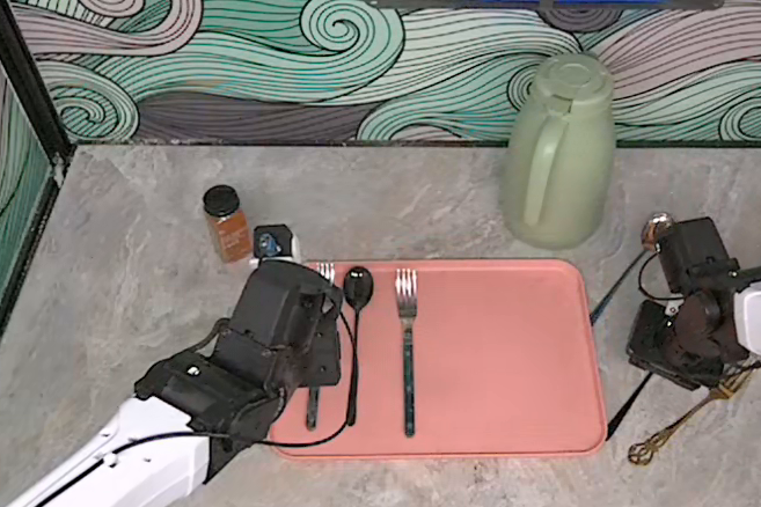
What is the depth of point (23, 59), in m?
1.131
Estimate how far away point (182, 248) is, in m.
1.120
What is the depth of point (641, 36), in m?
1.150
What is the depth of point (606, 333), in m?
1.030
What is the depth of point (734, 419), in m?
0.963
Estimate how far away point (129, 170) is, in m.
1.210
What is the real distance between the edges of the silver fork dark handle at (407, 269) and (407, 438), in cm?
21.6
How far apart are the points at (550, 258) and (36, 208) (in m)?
0.741
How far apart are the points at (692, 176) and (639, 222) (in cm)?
13.1
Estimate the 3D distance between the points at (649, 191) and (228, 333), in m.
0.730
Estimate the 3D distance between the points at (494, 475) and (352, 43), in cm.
59.6
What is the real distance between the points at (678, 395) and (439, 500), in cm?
30.5
